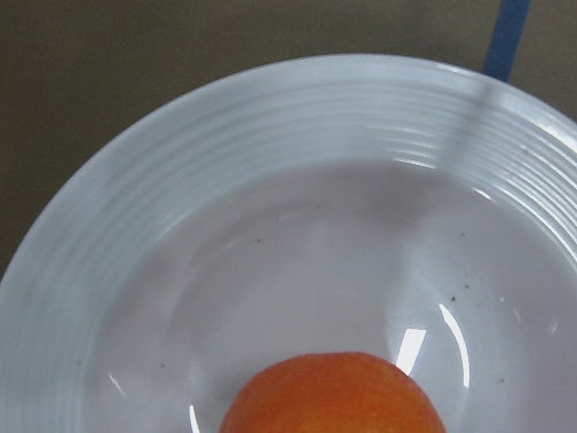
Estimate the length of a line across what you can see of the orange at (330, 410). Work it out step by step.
Physical span ≈ 6.0 cm
Endpoints: (229, 410), (435, 410)
Span in pixels = 435 - 229 = 206 px
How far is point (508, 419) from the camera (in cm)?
18.4
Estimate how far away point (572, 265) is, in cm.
16.3
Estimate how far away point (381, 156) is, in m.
0.157
